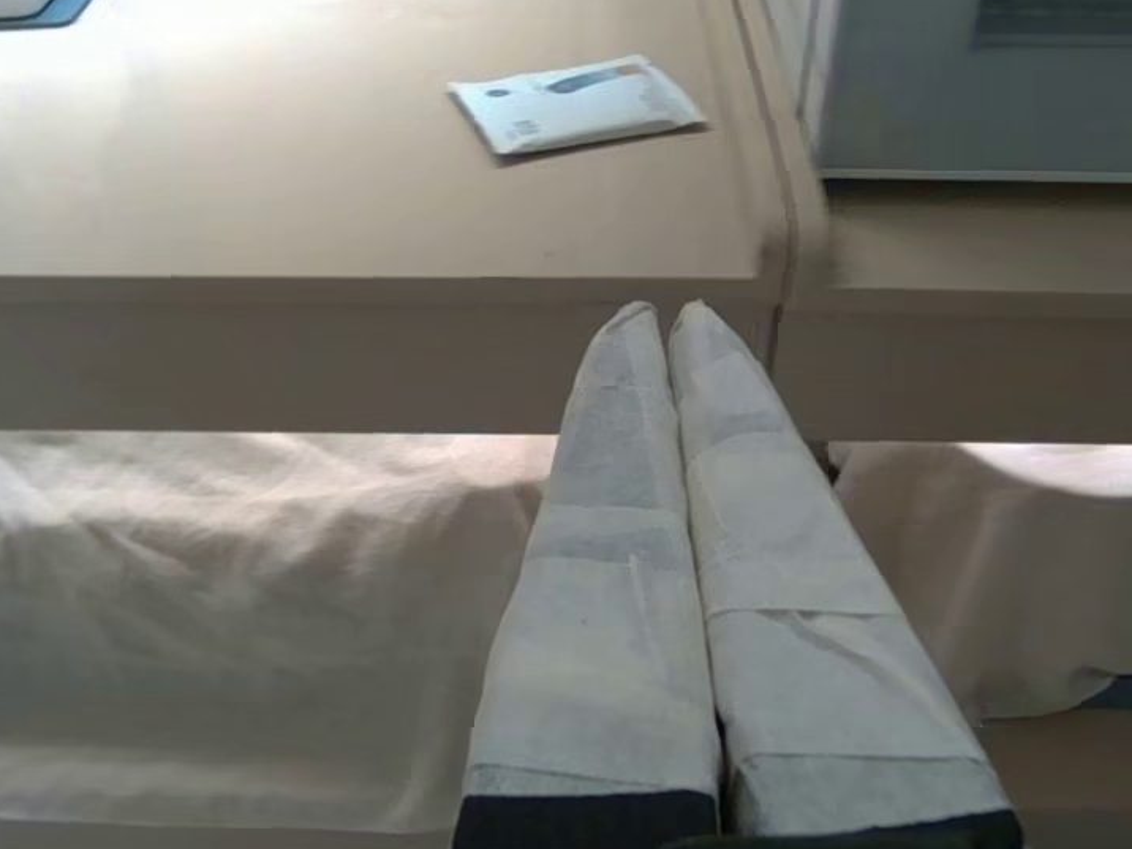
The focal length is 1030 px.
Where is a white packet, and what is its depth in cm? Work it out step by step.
Pixel: (614, 98)
Edges: (473, 120), (681, 89)
Size in pixels = sqrt((681 - 473)^2 + (120 - 89)^2) = 210 px
True size: about 12.1 cm
Distance from the camera = focal length * true size / size in pixels = 1030 * 12.1 / 210 = 59.3 cm
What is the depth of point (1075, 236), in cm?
48.5
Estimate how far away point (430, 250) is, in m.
0.471
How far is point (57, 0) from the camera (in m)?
0.713
